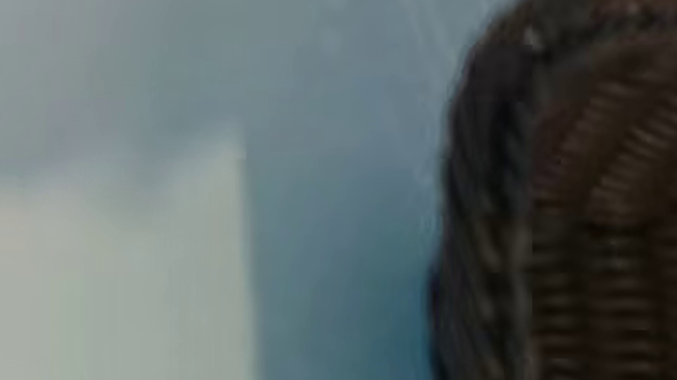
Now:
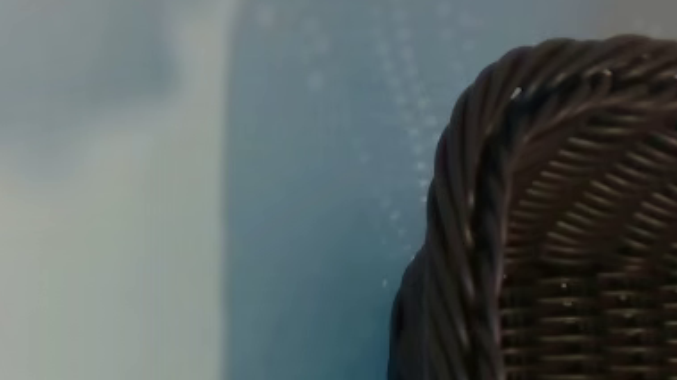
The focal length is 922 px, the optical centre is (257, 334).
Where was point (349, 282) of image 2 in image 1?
[382, 256]
